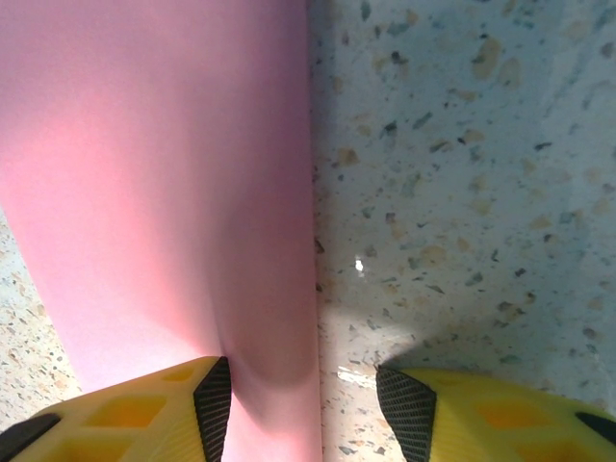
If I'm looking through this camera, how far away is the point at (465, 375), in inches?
Its depth is about 3.0 inches.
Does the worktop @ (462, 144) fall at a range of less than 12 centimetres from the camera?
Yep.
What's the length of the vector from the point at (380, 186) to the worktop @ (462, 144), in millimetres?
Close to 15 millimetres.
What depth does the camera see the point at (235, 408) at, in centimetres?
Depth: 10.0 centimetres.
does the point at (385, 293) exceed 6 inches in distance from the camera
Nope.
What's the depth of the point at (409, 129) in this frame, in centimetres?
It's roughly 6.2 centimetres from the lens.
